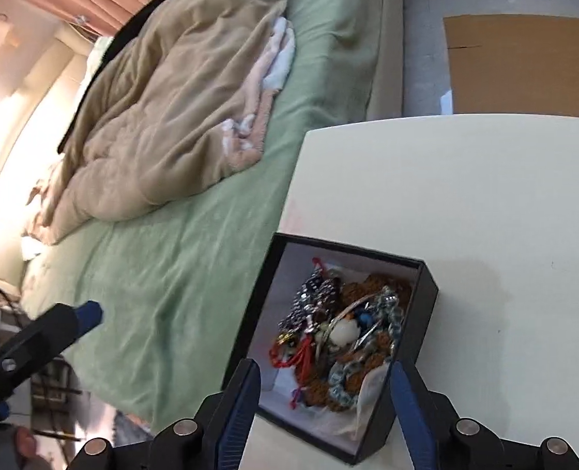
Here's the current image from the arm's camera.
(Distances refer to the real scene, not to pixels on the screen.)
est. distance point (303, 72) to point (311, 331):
37.0 centimeters
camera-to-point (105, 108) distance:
70.9 centimeters
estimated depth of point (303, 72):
41.9 centimeters
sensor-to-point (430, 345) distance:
18.5 centimeters
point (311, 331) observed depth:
20.5 centimeters
